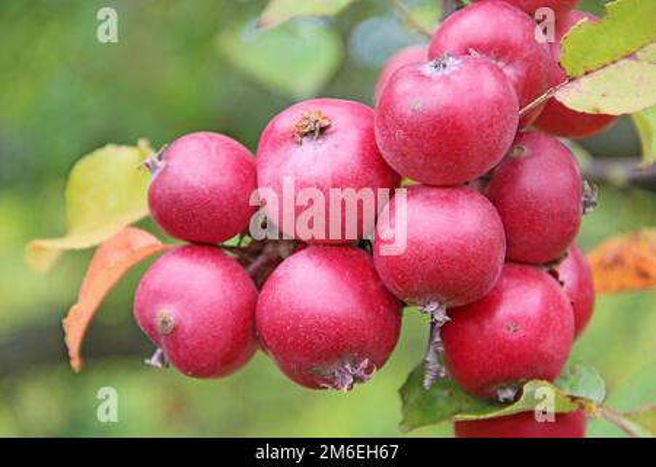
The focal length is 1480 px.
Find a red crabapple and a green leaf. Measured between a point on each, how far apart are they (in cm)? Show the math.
Red crabapple: at (446, 120), depth ≈ 34.4 cm
Green leaf: at (467, 403), depth ≈ 38.8 cm
Gap across the image ≈ 7.1 cm
Depth gap = 38.8 − 34.4 = 4.4 cm
Straight-line distance = √(gap across the image² + depth gap²) = √(7.1² + 4.4²) = 8.4 cm
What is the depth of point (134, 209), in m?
0.43
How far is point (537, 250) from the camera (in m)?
0.37
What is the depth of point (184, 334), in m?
0.37
